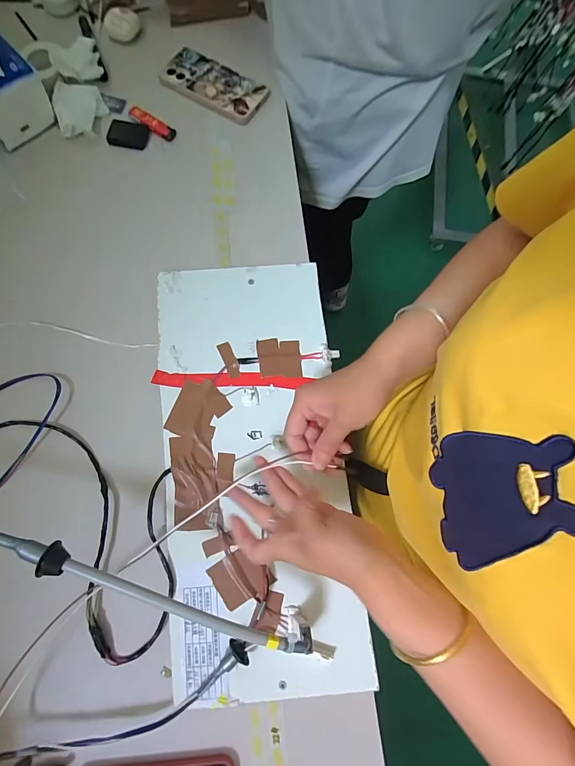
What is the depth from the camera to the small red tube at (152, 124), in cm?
55.5
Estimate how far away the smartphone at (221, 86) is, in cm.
56.4
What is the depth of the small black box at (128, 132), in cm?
55.5
